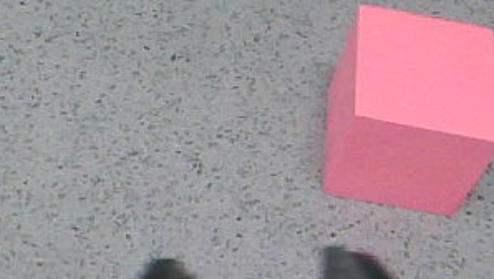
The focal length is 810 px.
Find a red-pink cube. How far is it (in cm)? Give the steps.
Pixel: (413, 100)
Edges: (400, 204), (434, 18)
Size in pixels = sqrt((434 - 400)**2 + (204 - 18)**2) = 189 px
Actual size ~ 8.2 cm
Depth = focal length * actual size / size in pixels = 810 * 8.2 / 189 = 35.1 cm
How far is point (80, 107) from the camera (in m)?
0.37
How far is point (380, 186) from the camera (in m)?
0.35
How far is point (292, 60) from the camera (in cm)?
40.4
